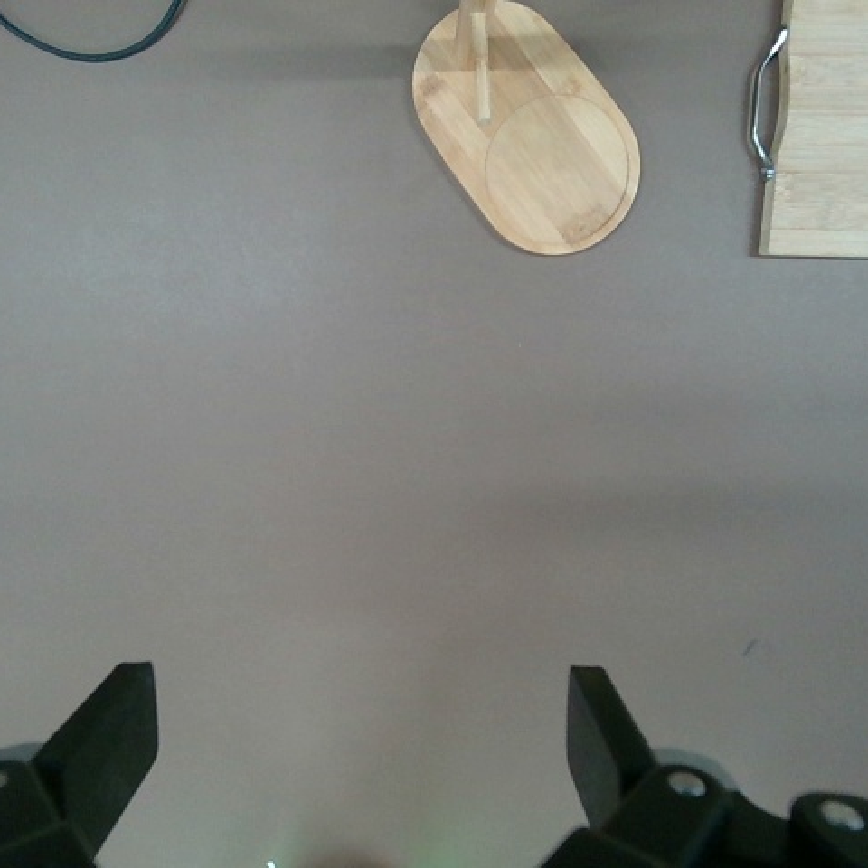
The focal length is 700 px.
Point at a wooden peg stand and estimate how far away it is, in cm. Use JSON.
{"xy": [528, 123], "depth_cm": 57.4}
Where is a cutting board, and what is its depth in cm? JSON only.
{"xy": [865, 131], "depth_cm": 56.1}
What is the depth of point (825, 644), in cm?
65.4
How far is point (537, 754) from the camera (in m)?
0.679
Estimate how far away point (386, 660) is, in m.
0.665
